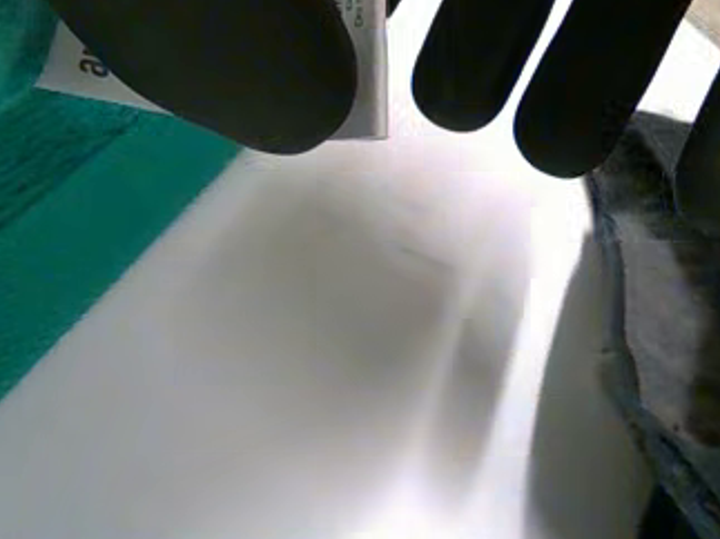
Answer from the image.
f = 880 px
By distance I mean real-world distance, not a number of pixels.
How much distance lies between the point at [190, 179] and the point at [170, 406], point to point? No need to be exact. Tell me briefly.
Just about 5 centimeters.
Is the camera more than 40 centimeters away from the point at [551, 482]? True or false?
false
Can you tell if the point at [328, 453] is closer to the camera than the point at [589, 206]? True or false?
true
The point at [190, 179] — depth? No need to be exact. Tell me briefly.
Close to 19 centimeters.
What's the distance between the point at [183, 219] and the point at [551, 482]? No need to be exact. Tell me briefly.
The distance is about 10 centimeters.
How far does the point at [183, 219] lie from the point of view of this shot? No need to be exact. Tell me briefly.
Approximately 18 centimeters.
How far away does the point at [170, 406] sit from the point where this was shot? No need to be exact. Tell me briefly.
That's 16 centimeters.
